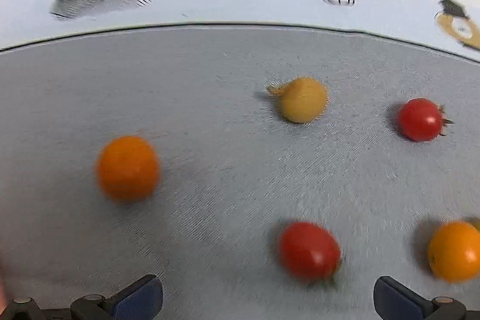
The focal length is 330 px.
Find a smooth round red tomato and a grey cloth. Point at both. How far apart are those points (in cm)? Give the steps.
Smooth round red tomato: pixel (309, 250), depth ≈ 16.5 cm
Grey cloth: pixel (22, 123), depth ≈ 19.2 cm
Gap across the image ≈ 22.8 cm
Depth gap = 19.2 − 16.5 = 2.7 cm
Distance = √(gap across the image² + depth gap²) = √(22.8² + 2.7²) = 23.0 cm
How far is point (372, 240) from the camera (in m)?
0.190
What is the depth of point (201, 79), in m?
0.213
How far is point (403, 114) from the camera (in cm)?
20.5
